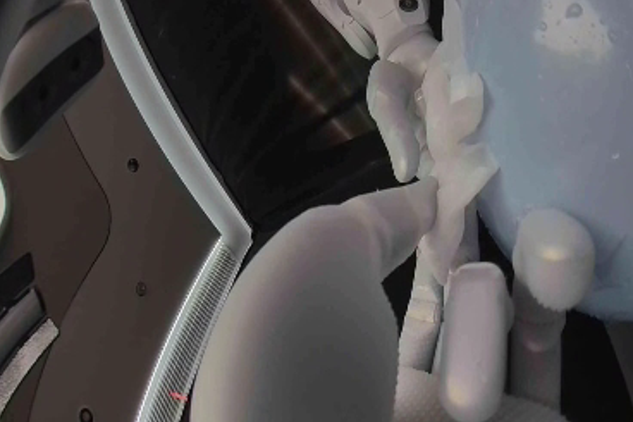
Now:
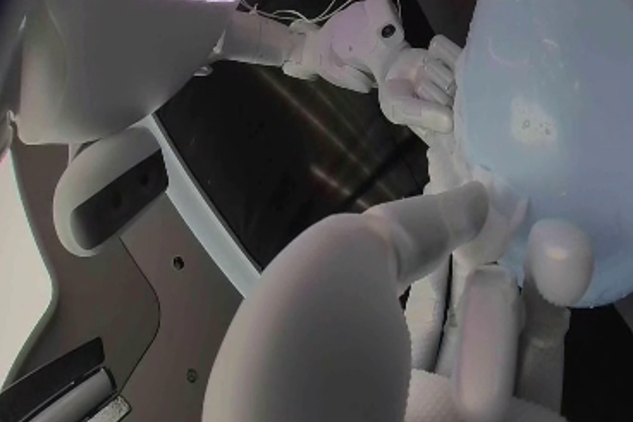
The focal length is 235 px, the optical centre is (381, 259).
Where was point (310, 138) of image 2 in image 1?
[289, 42]
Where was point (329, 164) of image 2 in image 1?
[306, 75]
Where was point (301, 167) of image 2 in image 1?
[274, 74]
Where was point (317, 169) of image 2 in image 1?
[292, 78]
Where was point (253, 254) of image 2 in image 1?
[217, 165]
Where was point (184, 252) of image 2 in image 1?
[140, 153]
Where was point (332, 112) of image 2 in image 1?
[317, 18]
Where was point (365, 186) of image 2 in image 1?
[342, 107]
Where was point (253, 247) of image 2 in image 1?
[217, 157]
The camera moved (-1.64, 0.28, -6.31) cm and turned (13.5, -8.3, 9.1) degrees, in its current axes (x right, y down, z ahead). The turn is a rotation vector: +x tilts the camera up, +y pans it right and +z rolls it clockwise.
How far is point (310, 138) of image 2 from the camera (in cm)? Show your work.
Same point in image 1: (289, 42)
Lens distortion: too large to triangulate
Depth by eye ≈ 110.0 cm
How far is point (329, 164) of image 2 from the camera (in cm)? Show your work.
Same point in image 1: (306, 75)
Lens distortion: too large to triangulate
Depth by eye ≈ 116.4 cm
